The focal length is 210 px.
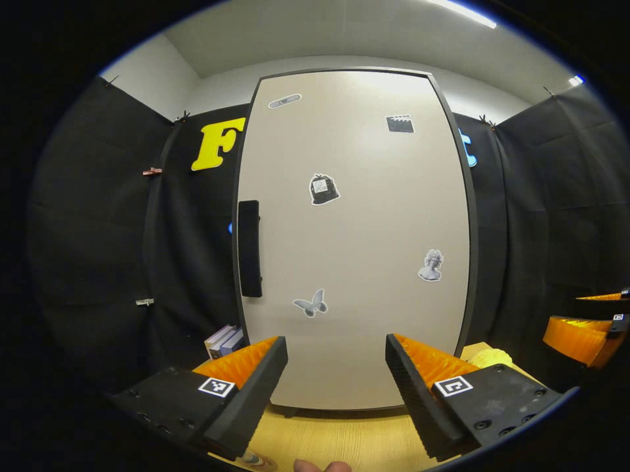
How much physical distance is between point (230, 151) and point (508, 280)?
5.240 ft

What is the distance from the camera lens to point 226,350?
423 mm

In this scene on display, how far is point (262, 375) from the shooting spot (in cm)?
8.9

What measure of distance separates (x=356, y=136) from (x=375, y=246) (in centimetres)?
19.4

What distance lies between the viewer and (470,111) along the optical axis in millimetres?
751

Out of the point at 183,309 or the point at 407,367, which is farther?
the point at 183,309

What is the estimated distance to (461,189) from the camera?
261 mm

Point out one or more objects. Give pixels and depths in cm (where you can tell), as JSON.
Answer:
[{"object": "tall beige cabinet", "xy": [363, 229], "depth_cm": 28.4}, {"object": "wooden table", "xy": [343, 439]}]

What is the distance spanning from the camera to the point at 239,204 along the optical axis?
0.283 meters

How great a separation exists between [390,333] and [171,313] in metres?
1.073

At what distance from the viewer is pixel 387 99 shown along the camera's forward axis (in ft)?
0.926

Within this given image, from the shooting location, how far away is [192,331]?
32.82 inches

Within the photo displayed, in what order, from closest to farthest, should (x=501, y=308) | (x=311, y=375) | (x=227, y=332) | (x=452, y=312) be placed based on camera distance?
(x=452, y=312) → (x=311, y=375) → (x=227, y=332) → (x=501, y=308)

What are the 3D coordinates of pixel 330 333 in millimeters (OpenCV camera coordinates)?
(21, 168, 287)

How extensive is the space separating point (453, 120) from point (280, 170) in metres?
0.325

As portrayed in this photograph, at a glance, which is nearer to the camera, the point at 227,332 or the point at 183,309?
the point at 227,332

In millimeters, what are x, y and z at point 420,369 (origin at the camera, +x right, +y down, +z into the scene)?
(54, 81, 79)

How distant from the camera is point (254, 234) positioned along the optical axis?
27.7cm
